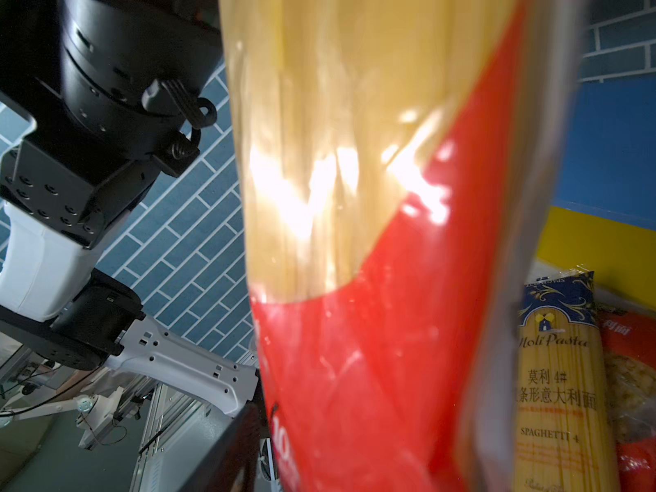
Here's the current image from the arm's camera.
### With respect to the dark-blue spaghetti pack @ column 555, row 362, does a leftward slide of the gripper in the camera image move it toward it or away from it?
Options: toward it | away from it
away from it

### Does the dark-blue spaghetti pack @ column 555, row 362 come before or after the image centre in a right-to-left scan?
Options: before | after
before

